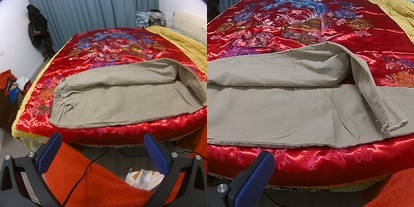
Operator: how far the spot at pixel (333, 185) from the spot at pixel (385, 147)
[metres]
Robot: 0.129
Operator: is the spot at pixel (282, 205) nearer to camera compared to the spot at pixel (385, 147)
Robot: No.
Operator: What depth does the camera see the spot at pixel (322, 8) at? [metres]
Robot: 0.949
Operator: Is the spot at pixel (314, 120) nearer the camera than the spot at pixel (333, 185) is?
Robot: No.
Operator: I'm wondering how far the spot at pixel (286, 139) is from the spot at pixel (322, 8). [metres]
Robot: 0.928
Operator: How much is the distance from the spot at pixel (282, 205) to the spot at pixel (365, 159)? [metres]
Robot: 0.606
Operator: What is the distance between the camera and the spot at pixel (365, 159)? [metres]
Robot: 0.292
